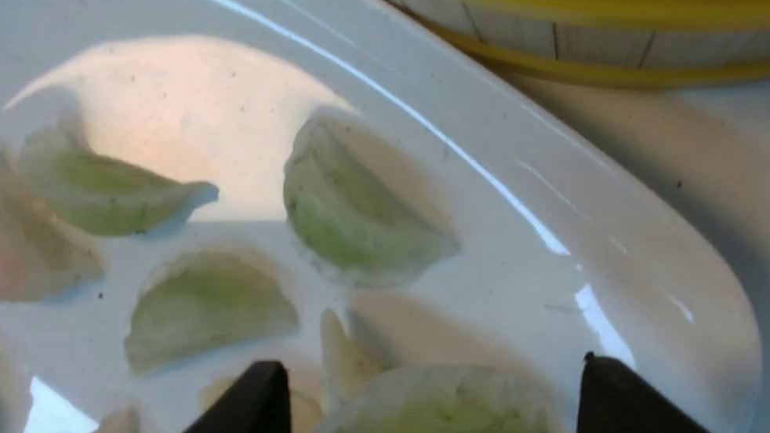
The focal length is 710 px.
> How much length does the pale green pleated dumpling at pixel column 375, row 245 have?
0.045 metres
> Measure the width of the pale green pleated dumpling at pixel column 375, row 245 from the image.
0.026 metres
